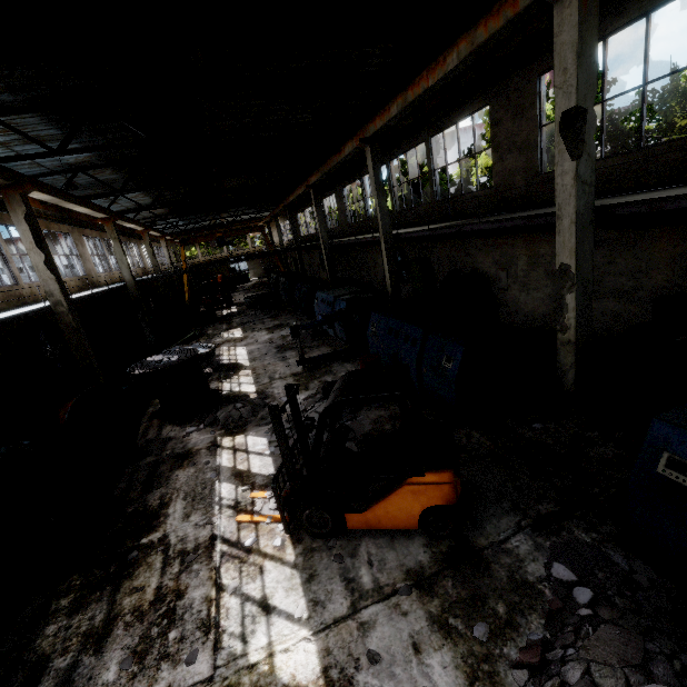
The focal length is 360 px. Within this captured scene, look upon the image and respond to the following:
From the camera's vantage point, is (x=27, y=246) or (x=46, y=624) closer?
(x=46, y=624)

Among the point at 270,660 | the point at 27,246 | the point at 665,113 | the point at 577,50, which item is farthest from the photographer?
the point at 665,113

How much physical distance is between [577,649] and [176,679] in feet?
14.4

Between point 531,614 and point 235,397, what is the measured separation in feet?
32.3

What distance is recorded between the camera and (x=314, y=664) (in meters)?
3.99

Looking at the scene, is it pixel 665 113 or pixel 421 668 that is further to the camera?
pixel 665 113

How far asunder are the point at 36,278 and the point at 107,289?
6003cm

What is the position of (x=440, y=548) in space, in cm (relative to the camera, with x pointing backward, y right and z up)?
(-507, 139, -294)

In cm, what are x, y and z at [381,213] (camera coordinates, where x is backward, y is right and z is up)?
(-1490, 160, 541)

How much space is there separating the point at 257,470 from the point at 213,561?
2219mm

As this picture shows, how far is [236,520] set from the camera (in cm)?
632

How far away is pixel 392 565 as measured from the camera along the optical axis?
195 inches

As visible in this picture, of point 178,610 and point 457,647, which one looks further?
point 178,610

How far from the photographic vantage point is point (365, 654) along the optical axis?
13.1 feet

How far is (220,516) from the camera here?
6.57m

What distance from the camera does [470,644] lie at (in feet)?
12.7

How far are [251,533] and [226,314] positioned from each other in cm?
2353

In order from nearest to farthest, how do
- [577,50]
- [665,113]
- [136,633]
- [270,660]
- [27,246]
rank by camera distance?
[270,660] < [136,633] < [577,50] < [27,246] < [665,113]

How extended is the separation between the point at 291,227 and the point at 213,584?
3146 centimetres

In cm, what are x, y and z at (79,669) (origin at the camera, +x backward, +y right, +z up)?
(-442, -330, -408)

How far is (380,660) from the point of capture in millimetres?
3896

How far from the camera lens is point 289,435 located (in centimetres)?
887

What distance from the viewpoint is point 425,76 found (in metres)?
9.89
